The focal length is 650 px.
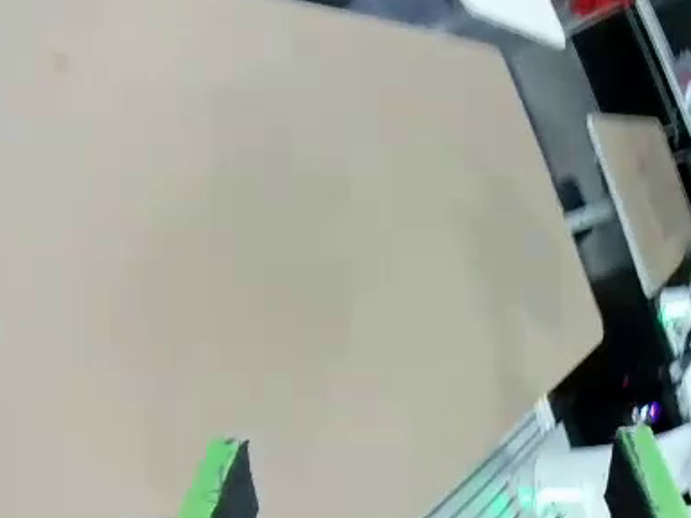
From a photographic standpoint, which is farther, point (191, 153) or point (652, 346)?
point (652, 346)

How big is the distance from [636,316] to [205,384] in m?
1.806

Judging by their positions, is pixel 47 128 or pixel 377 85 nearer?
pixel 47 128

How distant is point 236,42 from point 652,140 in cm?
231.9

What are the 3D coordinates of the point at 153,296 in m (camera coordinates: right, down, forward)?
(-0.153, 0.029, 0.502)

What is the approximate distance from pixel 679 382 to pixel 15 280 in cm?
199.2

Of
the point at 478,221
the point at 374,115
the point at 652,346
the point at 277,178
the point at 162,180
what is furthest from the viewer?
the point at 652,346

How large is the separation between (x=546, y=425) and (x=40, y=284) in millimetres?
1011

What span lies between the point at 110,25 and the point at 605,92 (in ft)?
14.802

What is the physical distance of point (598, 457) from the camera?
1017 mm

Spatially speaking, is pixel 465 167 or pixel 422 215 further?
pixel 465 167

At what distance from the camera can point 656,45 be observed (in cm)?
404.6

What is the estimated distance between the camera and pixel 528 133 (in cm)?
118.3

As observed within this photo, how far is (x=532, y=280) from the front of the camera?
3.303ft

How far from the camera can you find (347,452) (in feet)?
1.983

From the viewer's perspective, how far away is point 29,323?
1.376 ft

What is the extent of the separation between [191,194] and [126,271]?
102 mm

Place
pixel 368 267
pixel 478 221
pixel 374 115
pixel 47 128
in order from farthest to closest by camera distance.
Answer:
1. pixel 478 221
2. pixel 374 115
3. pixel 368 267
4. pixel 47 128

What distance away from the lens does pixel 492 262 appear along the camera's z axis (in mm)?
921

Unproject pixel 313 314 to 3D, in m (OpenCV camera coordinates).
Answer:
(-0.032, 0.053, 0.628)

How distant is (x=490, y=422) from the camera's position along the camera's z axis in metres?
0.799

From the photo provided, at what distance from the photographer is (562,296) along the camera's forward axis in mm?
1075

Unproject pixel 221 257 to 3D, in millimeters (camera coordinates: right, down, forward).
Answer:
(-109, -2, 567)
